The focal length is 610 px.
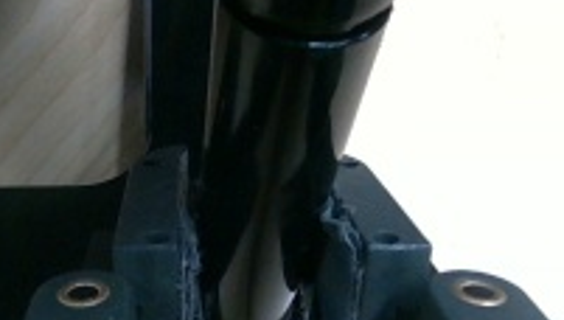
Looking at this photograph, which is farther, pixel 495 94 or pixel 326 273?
pixel 495 94

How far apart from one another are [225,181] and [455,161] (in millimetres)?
88

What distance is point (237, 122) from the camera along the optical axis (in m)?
0.070

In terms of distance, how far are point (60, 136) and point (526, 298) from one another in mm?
106

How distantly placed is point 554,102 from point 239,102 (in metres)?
0.125

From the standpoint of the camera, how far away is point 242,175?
0.243 feet

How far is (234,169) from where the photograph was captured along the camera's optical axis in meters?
0.075

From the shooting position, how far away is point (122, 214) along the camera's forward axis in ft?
0.268

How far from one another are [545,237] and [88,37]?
0.122 m

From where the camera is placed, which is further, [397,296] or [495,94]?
[495,94]

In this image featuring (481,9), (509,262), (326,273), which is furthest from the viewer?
(481,9)

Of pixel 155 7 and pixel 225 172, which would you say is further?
pixel 155 7

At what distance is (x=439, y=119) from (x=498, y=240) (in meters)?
0.035

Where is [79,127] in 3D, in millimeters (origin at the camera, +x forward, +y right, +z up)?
(142, -48, 8)

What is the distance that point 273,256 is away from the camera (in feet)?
0.272

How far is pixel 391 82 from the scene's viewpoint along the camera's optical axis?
0.542ft

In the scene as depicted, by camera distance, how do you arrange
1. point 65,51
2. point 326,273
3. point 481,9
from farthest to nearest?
point 481,9 > point 65,51 > point 326,273

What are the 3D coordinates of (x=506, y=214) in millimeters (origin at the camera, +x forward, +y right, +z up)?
(143, 50, -13)

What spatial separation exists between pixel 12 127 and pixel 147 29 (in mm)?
43

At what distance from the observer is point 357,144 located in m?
0.150

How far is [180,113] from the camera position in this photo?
135 mm

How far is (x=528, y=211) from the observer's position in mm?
145

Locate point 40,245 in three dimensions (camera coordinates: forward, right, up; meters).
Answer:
(0.102, -0.043, -0.015)
